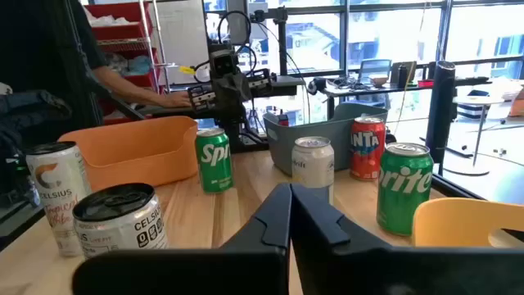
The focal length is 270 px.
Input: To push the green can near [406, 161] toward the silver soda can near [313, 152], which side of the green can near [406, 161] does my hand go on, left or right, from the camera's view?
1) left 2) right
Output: 2
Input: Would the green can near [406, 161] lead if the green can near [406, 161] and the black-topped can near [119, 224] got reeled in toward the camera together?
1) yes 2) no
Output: 2
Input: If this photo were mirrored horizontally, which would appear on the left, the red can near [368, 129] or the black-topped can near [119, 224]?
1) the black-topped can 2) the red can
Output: 2
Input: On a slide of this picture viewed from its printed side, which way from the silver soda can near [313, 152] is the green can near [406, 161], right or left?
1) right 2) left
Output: 1
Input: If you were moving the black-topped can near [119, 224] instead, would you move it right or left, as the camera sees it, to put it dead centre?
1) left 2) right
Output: 2
